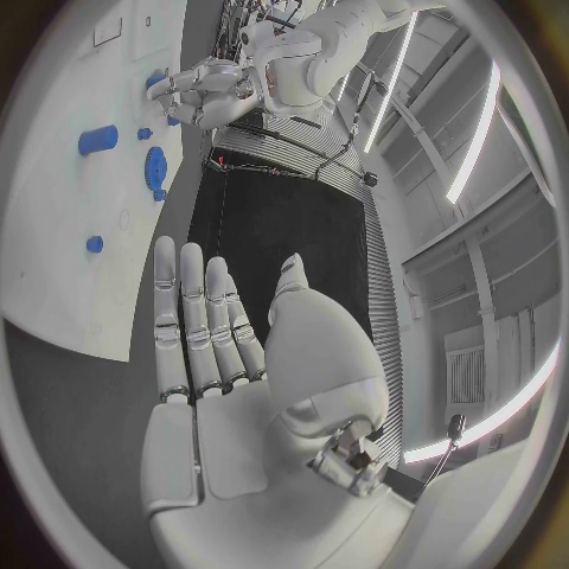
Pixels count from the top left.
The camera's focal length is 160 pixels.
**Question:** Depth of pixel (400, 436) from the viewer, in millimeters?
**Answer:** 1157 millimeters

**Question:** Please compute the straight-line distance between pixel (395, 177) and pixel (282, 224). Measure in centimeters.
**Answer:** 283.0 centimeters

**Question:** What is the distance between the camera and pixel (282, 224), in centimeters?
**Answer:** 100.2 centimeters

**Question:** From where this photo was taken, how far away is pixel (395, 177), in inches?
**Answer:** 89.2 inches

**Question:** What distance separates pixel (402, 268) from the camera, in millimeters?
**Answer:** 1656 millimeters

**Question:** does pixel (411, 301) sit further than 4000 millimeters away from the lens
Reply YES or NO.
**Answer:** NO

